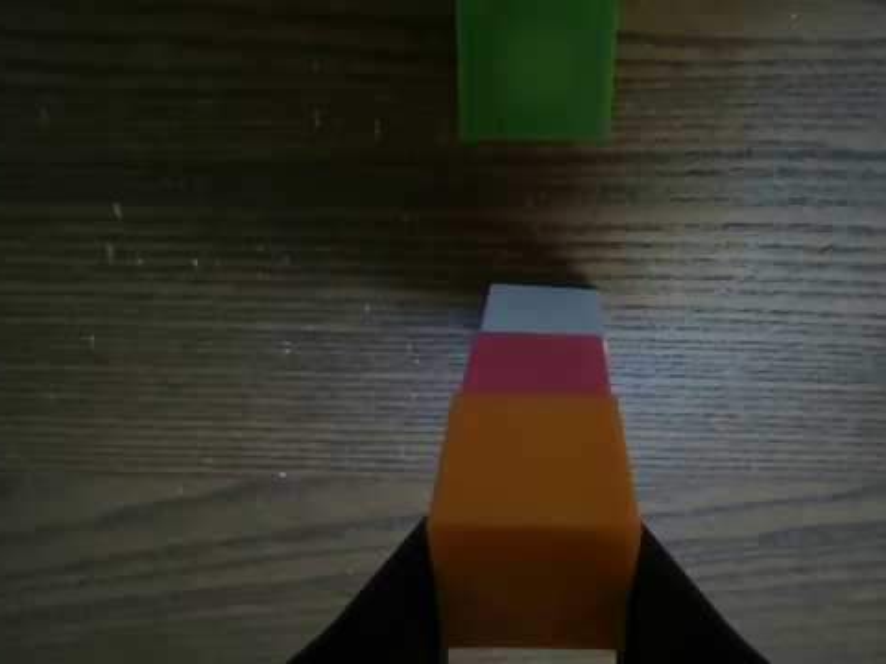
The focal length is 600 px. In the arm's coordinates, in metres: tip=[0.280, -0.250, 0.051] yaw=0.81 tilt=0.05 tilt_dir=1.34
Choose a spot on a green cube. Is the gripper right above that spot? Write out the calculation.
Green cube: at (534, 43)
Going straight down, the gripper lands at: (525, 554)
Error right in the image ≈ 0.003 m
Error up in the image ≈ 0.074 m
Image right, in the arm's axes = (cos(yaw), sin(yaw)) = (cos(0.81), sin(0.81)) = (0.689, 0.724)
Image up, in the arm's axes = (-sin(yaw), cos(yaw)) = (-0.724, 0.689)
Move = error right × image right + error up × image up = 0.003 × (0.689, 0.724) + 0.074 × (-0.724, 0.689) = (-0.052, 0.053) m
New position = tip + move = (0.280, -0.250) + (-0.052, 0.053) = (0.228, -0.197) m
Distance to move = √((-0.052)² + 0.053²) = 0.074 m
Lined up (within 0.02 m)? 0.074 ≥ 0.02, so no
